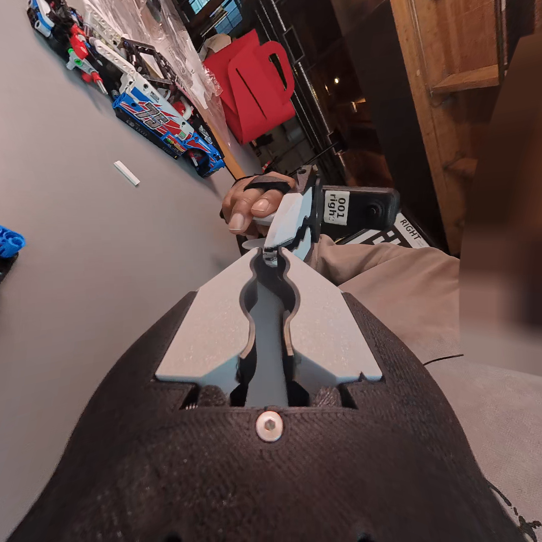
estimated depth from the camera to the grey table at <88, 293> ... 13.1cm.
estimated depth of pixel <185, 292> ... 20.7cm.
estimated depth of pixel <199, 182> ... 39.1cm.
